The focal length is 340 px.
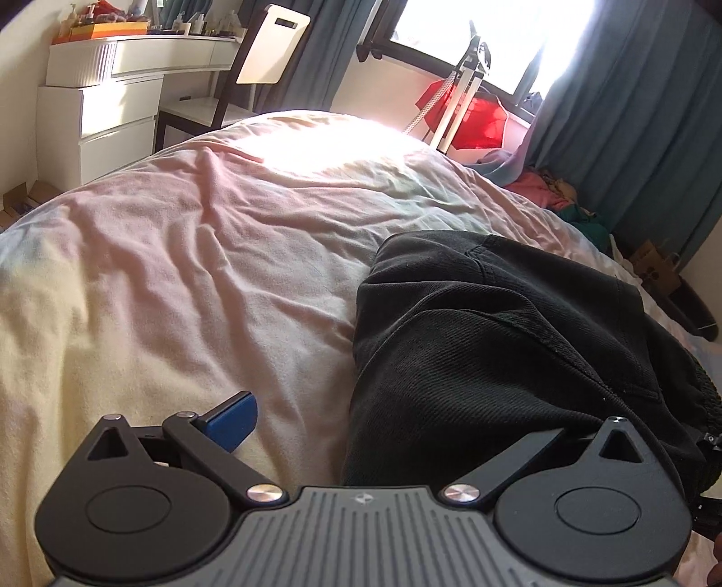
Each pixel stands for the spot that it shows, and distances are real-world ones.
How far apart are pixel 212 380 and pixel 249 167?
273 mm

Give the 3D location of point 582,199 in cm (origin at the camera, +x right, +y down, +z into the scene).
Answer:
(123.6, -67.5, 157.6)

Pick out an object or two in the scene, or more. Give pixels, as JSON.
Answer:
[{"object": "black trousers", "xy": [496, 343]}]

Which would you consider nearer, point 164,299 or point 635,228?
point 164,299

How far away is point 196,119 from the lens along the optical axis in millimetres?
1141

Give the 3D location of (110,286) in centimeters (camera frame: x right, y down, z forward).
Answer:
(-16.4, -2.0, 17.1)

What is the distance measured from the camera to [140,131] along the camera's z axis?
36.57 inches

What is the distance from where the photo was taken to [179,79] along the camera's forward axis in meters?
1.250

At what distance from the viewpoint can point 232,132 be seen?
0.449 metres

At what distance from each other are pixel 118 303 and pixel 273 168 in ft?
0.878

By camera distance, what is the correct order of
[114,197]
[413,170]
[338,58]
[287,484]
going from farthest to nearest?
[338,58], [413,170], [114,197], [287,484]

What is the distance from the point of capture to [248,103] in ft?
5.174

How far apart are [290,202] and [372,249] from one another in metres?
0.095

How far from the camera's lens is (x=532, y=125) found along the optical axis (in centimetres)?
130.5

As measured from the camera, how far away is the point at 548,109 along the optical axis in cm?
122.9

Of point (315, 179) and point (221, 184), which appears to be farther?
point (315, 179)

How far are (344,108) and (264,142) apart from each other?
153.6 centimetres

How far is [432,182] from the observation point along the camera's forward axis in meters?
0.588
